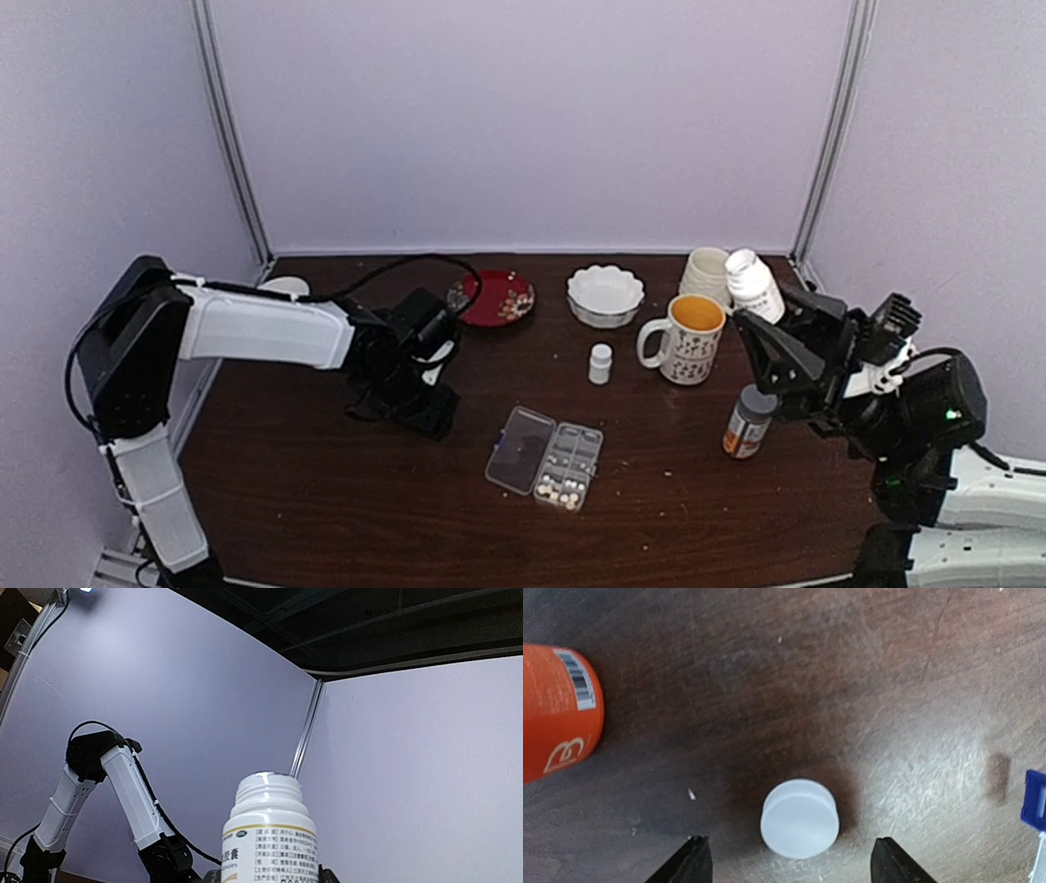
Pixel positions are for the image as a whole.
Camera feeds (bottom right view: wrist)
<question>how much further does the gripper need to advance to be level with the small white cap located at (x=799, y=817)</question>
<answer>0.9cm</answer>
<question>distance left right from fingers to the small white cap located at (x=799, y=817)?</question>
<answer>right 0.2cm</answer>
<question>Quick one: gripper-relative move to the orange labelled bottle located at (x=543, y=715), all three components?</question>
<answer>left 8.0cm, up 5.4cm, back 0.1cm</answer>
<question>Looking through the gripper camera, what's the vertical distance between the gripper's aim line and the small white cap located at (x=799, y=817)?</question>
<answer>up 1.0cm</answer>
